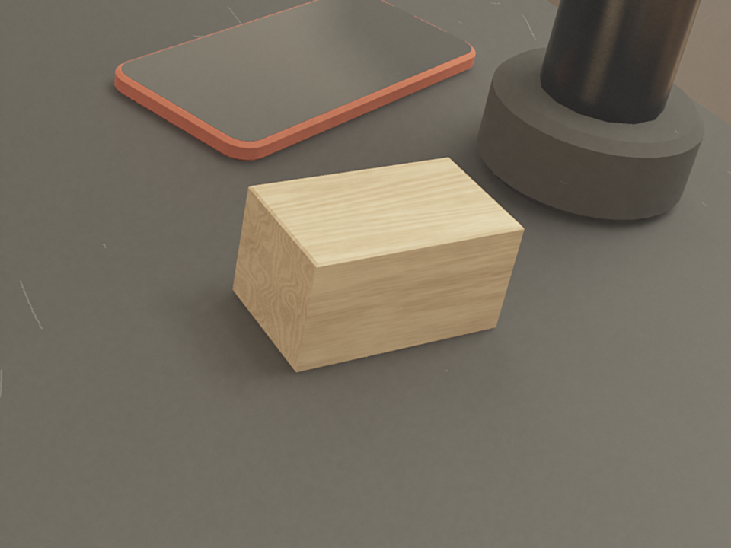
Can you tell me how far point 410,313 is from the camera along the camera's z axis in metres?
0.426

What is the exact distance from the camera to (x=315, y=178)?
0.431 m

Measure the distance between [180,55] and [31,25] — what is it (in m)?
0.068

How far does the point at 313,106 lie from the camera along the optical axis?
539 millimetres

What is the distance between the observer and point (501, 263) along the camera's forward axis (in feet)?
1.425

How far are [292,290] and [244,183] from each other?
0.101 metres

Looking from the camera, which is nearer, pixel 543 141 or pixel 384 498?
pixel 384 498

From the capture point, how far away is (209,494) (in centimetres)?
36.7

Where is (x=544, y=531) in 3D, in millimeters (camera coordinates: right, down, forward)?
(49, 70, 378)

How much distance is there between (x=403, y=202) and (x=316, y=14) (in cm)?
20.6

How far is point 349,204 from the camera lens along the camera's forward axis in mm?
422

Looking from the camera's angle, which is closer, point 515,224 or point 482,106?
point 515,224

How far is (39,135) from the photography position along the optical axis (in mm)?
500

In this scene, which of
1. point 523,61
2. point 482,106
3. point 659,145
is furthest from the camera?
point 482,106

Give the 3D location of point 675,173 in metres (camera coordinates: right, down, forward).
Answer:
(0.116, -0.038, 0.517)

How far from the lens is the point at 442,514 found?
0.376 metres

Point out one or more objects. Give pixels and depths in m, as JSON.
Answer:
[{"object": "phone", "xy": [292, 74], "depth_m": 0.558}]

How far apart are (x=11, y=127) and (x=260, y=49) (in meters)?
0.117
